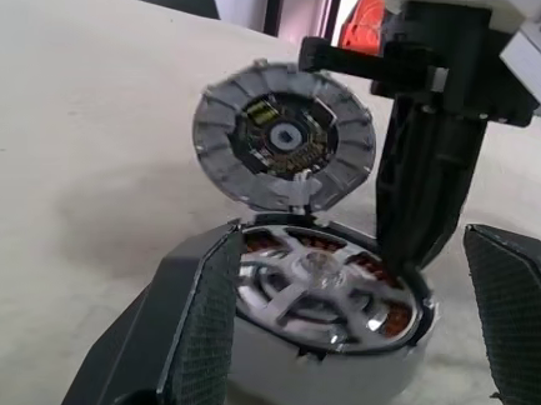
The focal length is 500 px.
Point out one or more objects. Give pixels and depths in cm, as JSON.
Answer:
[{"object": "lid", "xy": [284, 138], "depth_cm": 21.1}, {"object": "motor housing", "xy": [326, 363], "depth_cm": 14.9}, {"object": "spoked rotor", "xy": [320, 294], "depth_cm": 17.5}]

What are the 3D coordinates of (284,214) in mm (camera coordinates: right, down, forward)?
(7, 5, 213)

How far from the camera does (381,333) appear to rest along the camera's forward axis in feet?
0.549

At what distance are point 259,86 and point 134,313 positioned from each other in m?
0.147

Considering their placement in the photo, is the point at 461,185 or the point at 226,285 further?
the point at 461,185

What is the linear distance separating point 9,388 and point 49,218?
0.319 ft

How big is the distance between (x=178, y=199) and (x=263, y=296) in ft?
0.376

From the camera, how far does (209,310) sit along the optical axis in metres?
0.078

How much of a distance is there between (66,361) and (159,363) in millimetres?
128

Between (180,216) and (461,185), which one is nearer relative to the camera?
(461,185)

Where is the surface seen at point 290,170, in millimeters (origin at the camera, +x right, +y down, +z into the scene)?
(9, -14, 214)

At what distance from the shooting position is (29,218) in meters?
0.240

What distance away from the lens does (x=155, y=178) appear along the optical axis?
11.22 inches

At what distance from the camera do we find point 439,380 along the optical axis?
18.5 centimetres

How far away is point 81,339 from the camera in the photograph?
0.183 m

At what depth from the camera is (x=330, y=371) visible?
0.494ft

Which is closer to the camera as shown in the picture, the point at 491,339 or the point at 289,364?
the point at 491,339

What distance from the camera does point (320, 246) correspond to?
0.654ft
